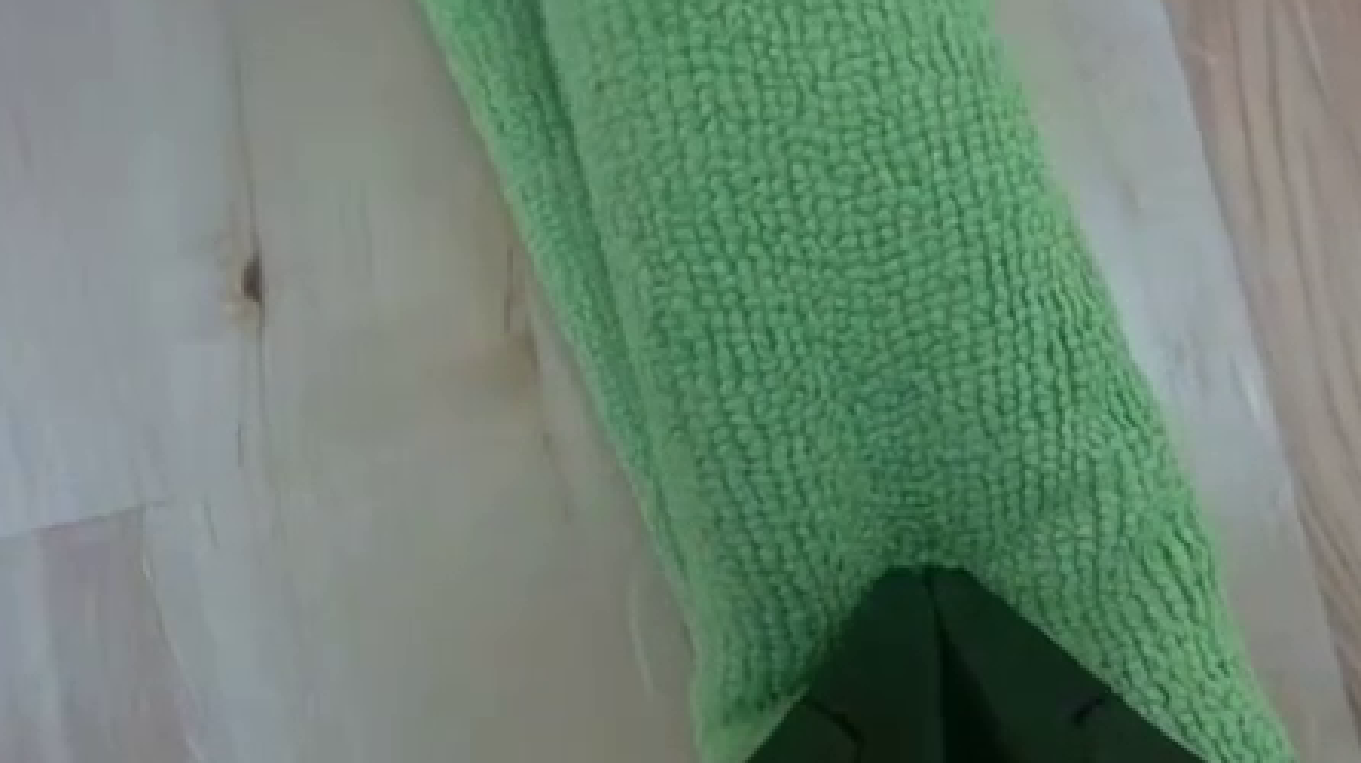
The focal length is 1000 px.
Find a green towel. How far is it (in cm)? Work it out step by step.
Pixel: (740, 86)
Edges: (605, 423), (1082, 242)
Span in pixels = √((1082 − 605)² + (423 − 242)²) = 510 px
True span ≈ 6.1 cm
Distance = focal length × true span / span in pixels = 1000 × 6.1 / 510 = 12.0 cm
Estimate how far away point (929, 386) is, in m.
0.114
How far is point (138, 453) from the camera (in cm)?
12.3
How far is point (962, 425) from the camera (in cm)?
11.4
